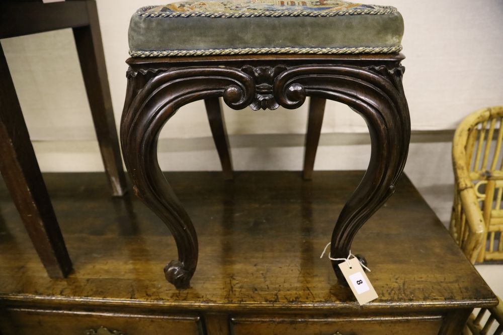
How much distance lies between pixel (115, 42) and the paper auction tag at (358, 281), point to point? Roughly 68.5 cm.
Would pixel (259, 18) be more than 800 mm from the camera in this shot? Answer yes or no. No.
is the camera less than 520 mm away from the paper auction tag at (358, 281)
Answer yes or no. No.
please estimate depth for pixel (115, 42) I'd estimate 93.3 cm.
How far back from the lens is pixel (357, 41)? Estimated at 55.8 cm.
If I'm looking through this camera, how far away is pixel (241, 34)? Depth: 55.7 cm.
